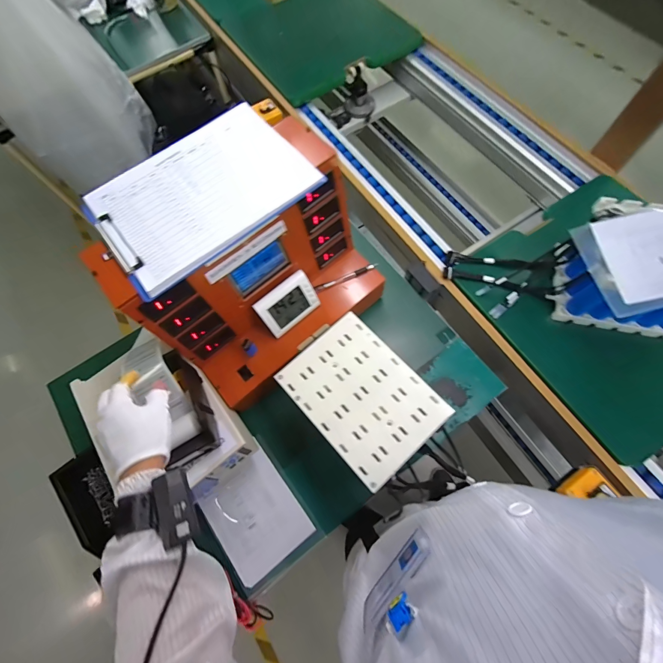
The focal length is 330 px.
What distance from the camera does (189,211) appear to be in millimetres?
494

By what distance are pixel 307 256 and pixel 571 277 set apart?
553 mm

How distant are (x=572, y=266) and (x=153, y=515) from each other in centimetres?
83.4

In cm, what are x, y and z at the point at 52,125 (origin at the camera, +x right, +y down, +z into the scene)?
(-83.8, -61.9, 100.2)

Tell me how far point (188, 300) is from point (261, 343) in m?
0.168

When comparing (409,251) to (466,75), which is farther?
(466,75)

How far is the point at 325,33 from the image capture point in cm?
116.9

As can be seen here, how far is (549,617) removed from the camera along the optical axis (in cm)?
19.5

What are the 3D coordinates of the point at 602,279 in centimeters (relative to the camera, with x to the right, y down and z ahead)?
(44.7, -8.7, 55.0)

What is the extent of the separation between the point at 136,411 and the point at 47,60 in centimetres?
109.3

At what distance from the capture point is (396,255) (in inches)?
33.91

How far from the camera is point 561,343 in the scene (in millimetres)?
700

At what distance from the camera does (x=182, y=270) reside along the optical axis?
0.466 meters

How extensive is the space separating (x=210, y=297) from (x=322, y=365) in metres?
0.216

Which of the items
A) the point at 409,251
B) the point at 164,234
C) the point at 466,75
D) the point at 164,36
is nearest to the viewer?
the point at 164,234

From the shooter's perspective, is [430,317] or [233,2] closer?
[430,317]

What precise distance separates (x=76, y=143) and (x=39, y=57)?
214mm

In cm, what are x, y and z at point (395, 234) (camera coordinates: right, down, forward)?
(15.7, -23.6, 81.2)

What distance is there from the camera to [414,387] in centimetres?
53.4

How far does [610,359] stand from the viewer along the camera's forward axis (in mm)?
696

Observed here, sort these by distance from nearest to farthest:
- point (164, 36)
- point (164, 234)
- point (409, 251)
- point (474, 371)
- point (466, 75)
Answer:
1. point (164, 234)
2. point (474, 371)
3. point (409, 251)
4. point (466, 75)
5. point (164, 36)

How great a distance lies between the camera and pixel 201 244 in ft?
1.573

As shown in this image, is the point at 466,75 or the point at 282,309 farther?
the point at 466,75
